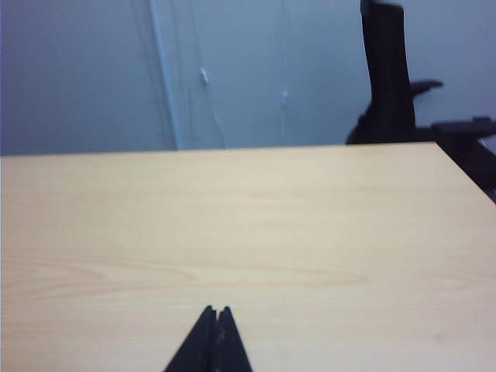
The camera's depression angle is 28°.
